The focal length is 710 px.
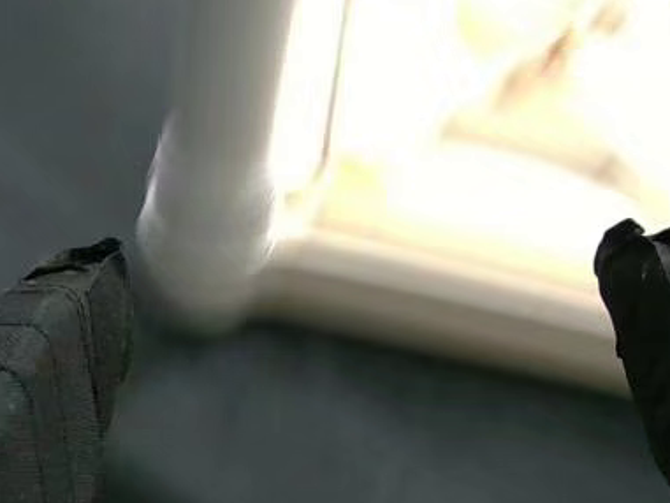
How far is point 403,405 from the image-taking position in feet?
0.926

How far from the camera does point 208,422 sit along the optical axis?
25.5cm

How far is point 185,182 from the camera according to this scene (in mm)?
242

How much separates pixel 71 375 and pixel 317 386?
0.665 ft

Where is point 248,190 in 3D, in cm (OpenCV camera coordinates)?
(-2.9, -2.1, 24.0)

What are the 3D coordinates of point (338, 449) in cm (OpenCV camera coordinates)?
(0.1, 7.1, 26.2)

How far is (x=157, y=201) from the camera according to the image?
0.256m

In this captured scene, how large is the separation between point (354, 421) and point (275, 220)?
3.19 inches

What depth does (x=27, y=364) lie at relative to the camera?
7.0 centimetres

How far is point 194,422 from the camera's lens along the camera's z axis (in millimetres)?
253

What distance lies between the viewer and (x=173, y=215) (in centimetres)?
25.3

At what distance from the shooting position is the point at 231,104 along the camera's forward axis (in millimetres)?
220

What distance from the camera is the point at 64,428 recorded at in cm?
7.7

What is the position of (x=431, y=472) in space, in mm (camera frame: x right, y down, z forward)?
(35, 80, 266)
